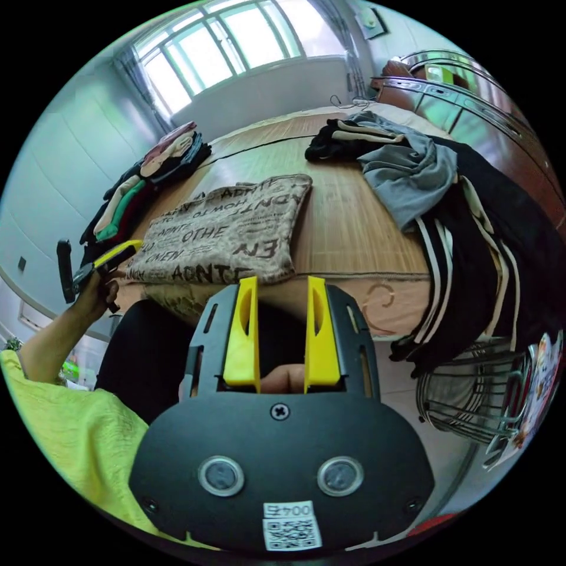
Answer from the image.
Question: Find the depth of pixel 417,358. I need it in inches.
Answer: 14.2 inches

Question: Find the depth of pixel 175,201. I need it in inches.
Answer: 27.9 inches

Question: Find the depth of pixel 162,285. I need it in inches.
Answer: 15.9 inches

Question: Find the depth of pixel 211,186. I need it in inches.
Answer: 25.1 inches

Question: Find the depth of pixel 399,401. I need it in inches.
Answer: 27.0 inches

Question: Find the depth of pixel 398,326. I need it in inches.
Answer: 12.2 inches

